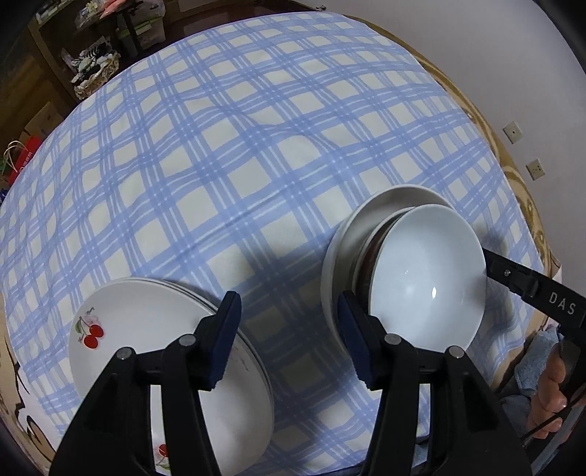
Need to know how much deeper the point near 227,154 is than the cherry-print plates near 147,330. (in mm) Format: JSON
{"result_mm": 39}
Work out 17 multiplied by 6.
It's 102.
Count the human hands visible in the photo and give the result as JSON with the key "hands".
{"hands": 1}
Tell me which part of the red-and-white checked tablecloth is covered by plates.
The checked tablecloth is blue and white, not red; plates cover its lower left.
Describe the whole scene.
A table with a checked cloth holds white dishes, with plates on the left and bowls on the right. Black gripper fingers reach in from the bottom of the view, and a person's hand holds a black device at the right edge. Part of the floor and some clutter show beyond the table.
